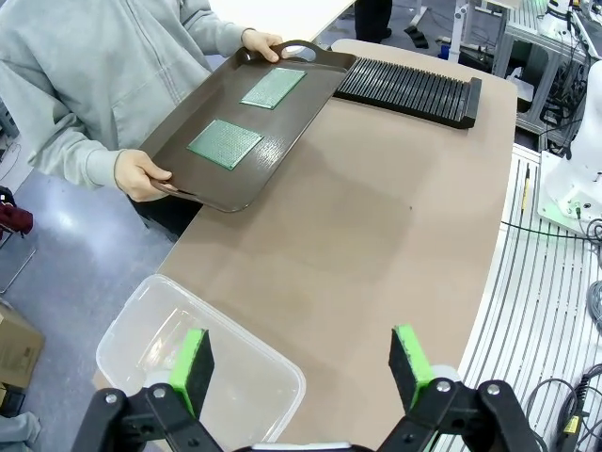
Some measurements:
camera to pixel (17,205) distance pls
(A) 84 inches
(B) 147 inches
A
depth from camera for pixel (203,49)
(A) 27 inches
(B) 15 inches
A
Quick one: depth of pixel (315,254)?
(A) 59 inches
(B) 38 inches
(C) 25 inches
C
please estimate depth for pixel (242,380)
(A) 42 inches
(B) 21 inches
B
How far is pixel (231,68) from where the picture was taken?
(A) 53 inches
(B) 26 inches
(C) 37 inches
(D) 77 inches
B
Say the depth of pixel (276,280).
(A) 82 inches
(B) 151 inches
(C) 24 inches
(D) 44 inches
C
